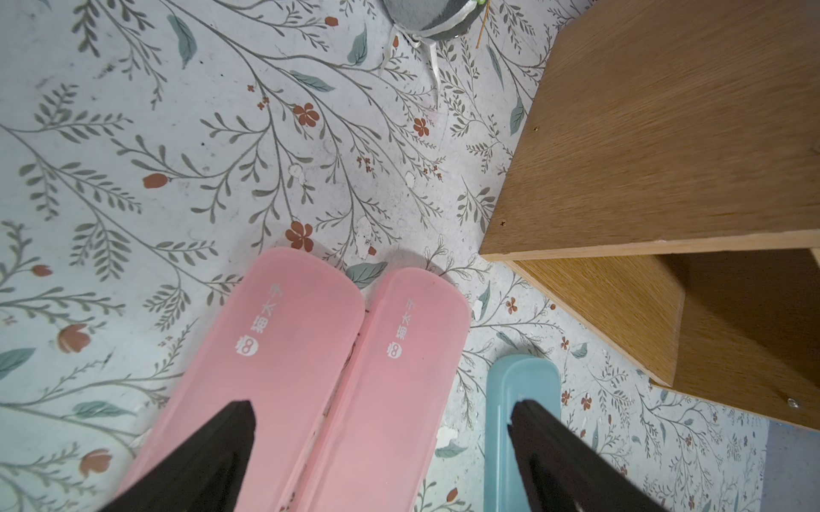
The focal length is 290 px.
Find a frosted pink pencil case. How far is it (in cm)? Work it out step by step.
Pixel: (274, 350)
Edge pixels: (194, 360), (315, 430)
Apparent span = √((315 - 194)² + (430 - 360)²) = 140 px
True span ≈ 7.5 cm
Distance = focal length × true span / apparent span = 290 × 7.5 / 140 = 15.5 cm
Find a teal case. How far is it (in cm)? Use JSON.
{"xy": [522, 377], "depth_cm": 24.0}
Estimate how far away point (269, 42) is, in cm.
18.0
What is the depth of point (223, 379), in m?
0.14
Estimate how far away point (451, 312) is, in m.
0.20
